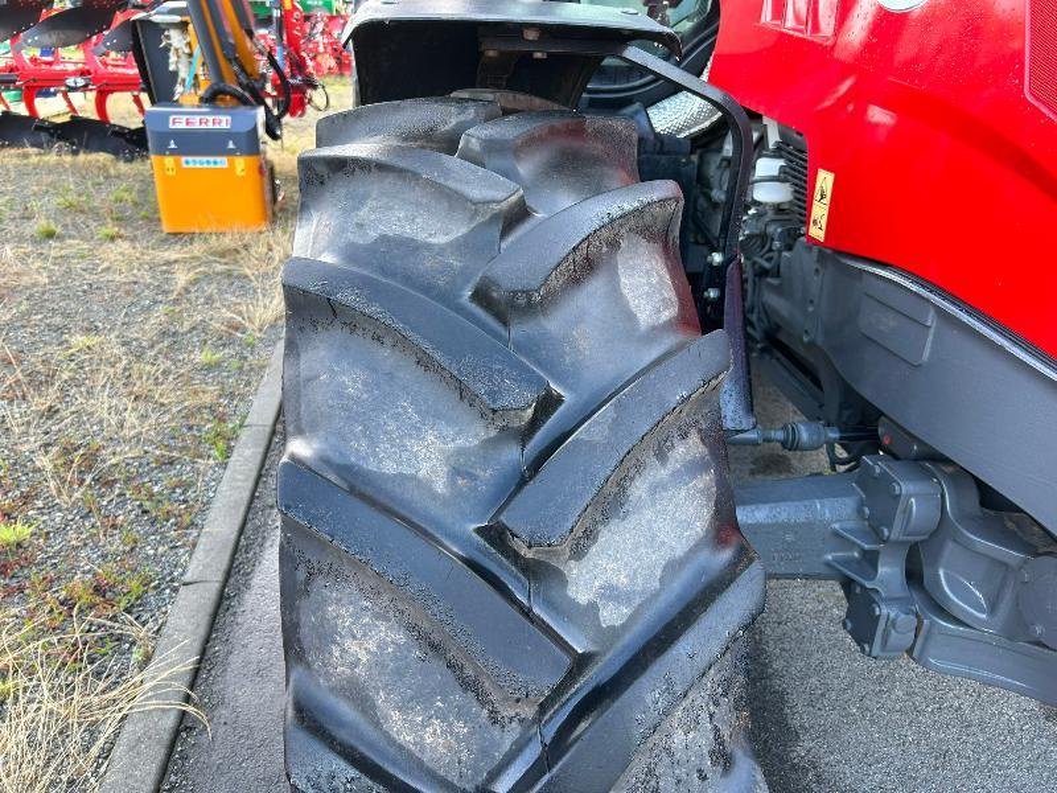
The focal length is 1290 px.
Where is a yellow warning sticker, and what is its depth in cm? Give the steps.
Pixel: (821, 204)
Edges: (815, 238), (826, 171)
Span in the image = sqrt((826 - 815)^2 + (238 - 171)^2) = 68 px
Actual span ≈ 12.9 cm
Depth = focal length * actual span / span in the image = 1290 * 12.9 / 68 = 244.7 cm
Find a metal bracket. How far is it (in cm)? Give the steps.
Pixel: (731, 202)
Edges: (616, 44), (755, 424)
Span in the image = sqrt((755 - 616)^2 + (424 - 44)^2) = 405 px
Actual span ≈ 79.1 cm
Depth = focal length * actual span / span in the image = 1290 * 79.1 / 405 = 251.9 cm
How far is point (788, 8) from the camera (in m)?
2.520
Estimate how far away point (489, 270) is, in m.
2.116
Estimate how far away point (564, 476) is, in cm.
201.9
